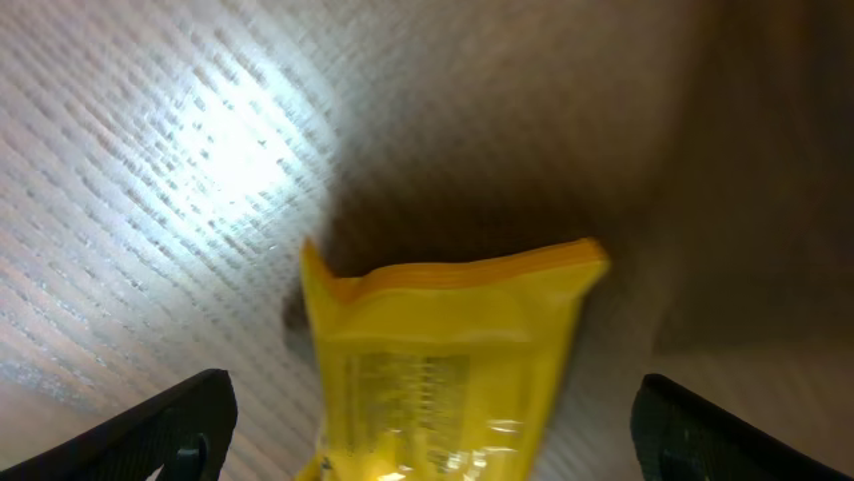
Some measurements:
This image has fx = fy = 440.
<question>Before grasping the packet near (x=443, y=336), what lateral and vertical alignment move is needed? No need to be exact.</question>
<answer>Right: 3mm, then up: 23mm</answer>
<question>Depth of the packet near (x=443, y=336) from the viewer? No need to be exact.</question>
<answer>Roughly 77mm</answer>
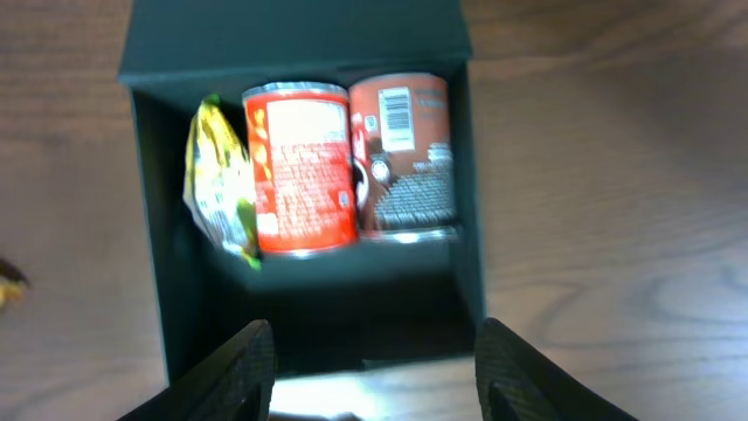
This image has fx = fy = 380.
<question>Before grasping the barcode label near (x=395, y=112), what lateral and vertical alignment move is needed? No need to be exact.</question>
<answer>Right: 14mm, then up: 28mm</answer>
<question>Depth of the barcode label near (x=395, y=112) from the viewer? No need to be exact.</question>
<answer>Roughly 233mm</answer>
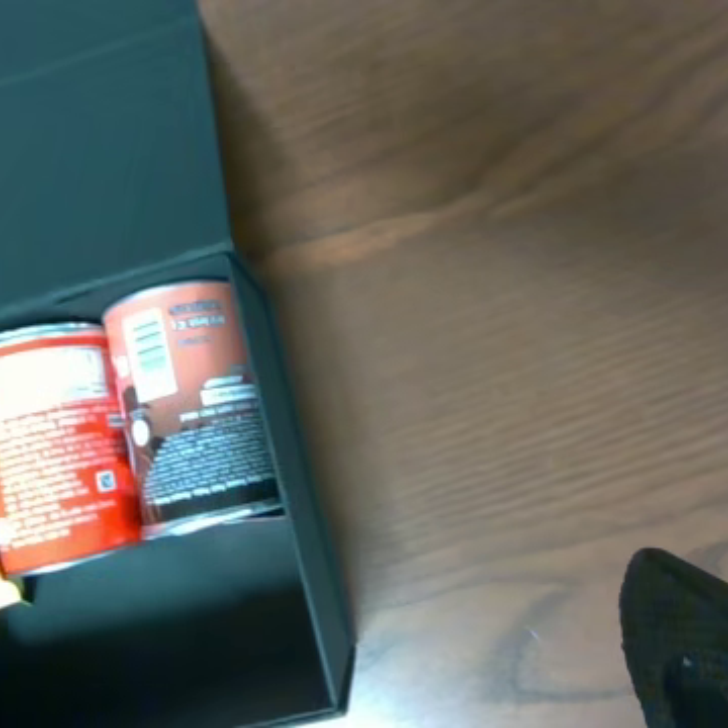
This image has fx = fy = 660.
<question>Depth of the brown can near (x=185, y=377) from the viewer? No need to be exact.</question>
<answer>Roughly 268mm</answer>
